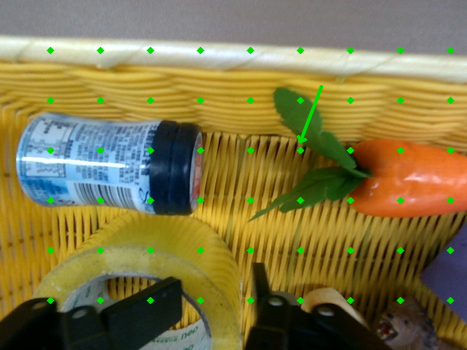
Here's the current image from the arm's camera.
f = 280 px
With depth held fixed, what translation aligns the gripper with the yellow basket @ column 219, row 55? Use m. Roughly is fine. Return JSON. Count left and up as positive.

{"left_m": 0.00, "up_m": 0.11}

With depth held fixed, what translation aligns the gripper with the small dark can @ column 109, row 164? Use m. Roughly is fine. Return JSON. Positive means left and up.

{"left_m": 0.05, "up_m": 0.07}

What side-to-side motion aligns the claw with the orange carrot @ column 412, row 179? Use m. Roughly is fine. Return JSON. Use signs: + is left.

{"left_m": -0.09}

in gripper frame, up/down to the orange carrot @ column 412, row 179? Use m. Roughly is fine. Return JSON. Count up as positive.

{"up_m": 0.06}

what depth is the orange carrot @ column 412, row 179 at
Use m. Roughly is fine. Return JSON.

{"estimate_m": 0.13}

